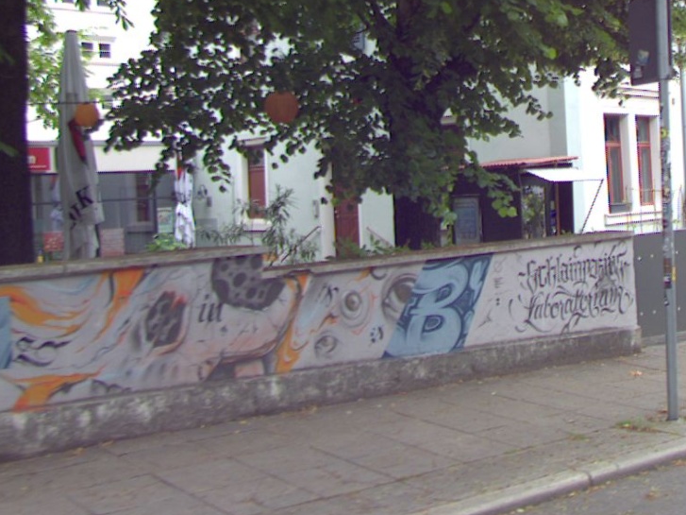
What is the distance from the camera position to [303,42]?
11.7 m

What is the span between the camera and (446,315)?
798 cm

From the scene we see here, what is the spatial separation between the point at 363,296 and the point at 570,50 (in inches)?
153

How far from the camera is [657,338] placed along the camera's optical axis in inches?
403

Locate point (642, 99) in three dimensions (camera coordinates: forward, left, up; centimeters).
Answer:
(1732, -573, 288)

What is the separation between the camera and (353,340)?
7.44m

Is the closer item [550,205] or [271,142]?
[271,142]

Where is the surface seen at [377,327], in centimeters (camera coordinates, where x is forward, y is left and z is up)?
(758, -30, -53)

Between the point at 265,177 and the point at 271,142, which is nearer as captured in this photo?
the point at 271,142

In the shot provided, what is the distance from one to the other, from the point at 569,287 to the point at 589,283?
0.97 feet

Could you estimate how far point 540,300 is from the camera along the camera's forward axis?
863 centimetres

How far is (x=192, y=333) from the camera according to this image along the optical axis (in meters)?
6.68

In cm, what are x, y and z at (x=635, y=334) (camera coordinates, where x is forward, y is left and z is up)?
(939, -300, -76)

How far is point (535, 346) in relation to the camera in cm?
853

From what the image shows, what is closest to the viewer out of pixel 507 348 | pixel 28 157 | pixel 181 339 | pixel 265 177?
pixel 181 339

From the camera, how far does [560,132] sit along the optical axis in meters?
15.7

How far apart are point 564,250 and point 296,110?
312 centimetres

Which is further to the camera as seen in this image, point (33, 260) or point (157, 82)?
point (157, 82)

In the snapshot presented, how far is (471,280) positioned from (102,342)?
326cm

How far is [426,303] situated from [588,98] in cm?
947

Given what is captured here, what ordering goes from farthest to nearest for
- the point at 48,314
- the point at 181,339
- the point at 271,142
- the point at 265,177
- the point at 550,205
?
the point at 265,177 > the point at 550,205 > the point at 271,142 > the point at 181,339 > the point at 48,314

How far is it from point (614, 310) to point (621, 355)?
45 cm

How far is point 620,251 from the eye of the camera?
30.5ft
